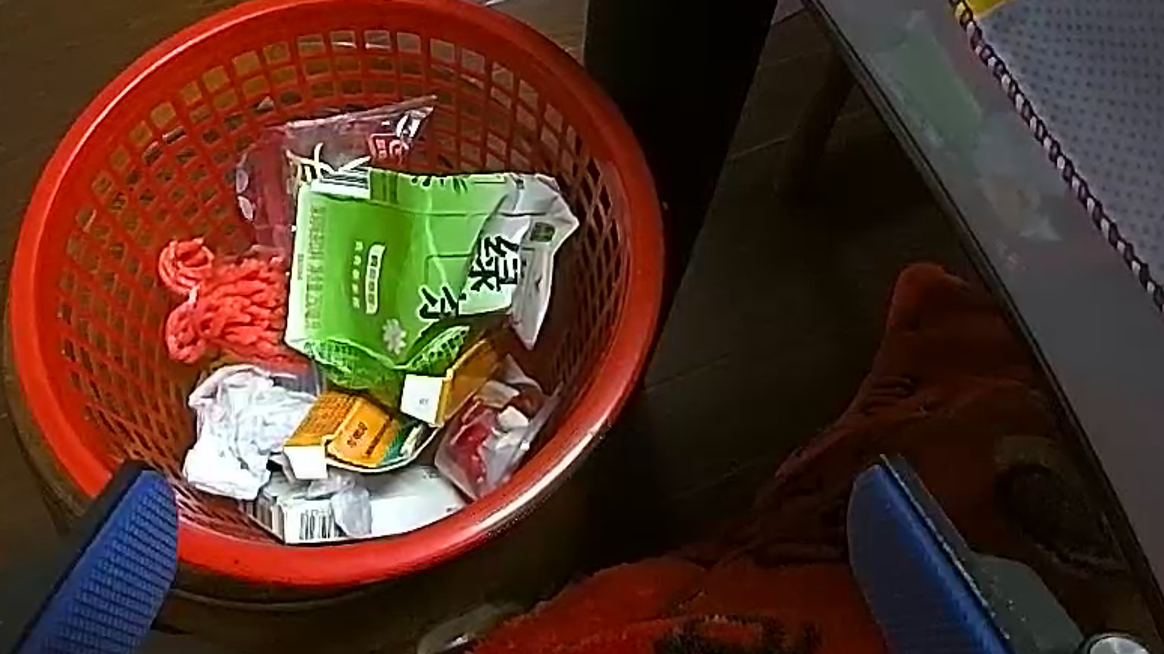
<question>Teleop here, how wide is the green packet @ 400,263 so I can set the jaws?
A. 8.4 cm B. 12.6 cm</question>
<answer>A</answer>
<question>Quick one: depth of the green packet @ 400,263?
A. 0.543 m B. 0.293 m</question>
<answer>B</answer>
